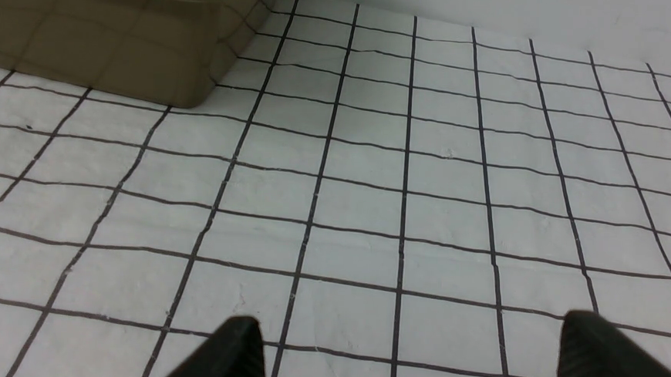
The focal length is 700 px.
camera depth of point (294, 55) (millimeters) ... 497
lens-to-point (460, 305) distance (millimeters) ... 325
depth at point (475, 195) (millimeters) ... 394
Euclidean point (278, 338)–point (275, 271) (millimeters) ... 39
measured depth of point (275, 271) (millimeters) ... 330
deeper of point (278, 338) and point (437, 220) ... point (437, 220)
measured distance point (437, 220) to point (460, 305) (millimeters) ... 61
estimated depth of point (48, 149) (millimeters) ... 382
